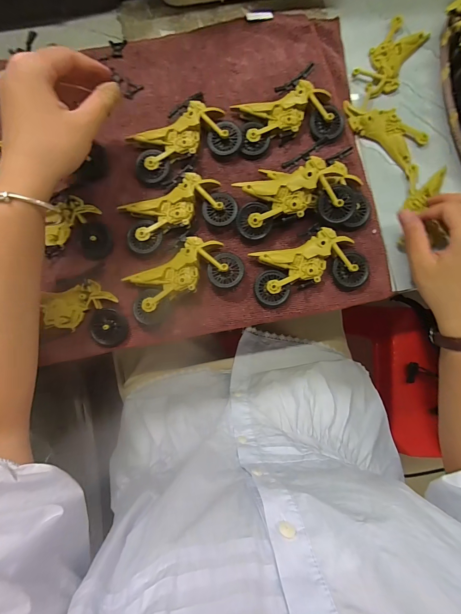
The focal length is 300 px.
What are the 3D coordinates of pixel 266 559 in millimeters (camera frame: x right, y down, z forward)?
(22, 158, 185)

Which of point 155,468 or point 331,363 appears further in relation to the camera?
point 331,363

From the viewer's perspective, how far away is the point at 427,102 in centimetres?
33.8

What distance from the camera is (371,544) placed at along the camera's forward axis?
18.5cm

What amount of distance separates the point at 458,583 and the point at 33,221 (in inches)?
14.15

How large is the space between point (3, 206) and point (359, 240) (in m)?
0.316

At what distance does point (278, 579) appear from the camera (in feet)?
0.578

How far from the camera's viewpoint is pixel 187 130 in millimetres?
310

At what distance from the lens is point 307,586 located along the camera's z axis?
0.172m

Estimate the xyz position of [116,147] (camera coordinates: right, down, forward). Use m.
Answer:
(-0.121, -0.169, 0.316)

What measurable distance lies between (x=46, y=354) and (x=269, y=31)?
43.0 centimetres

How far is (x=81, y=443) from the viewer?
21.49 inches

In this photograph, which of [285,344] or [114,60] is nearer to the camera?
[114,60]

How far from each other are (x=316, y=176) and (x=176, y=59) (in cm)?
21.4

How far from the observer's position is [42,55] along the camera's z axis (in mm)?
211

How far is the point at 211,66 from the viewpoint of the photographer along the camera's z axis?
1.097 ft

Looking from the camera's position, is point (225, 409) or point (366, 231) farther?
point (225, 409)

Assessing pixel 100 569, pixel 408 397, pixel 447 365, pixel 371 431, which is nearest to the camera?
pixel 100 569

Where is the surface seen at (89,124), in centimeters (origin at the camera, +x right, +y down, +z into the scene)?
(-11.3, -14.6, 23.8)

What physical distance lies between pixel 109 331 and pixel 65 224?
122 millimetres

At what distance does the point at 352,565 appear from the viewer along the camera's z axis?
18.0 cm

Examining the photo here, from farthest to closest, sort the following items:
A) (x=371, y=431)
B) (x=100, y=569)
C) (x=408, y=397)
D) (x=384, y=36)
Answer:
(x=408, y=397) → (x=371, y=431) → (x=384, y=36) → (x=100, y=569)

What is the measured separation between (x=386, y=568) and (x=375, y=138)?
38.3cm
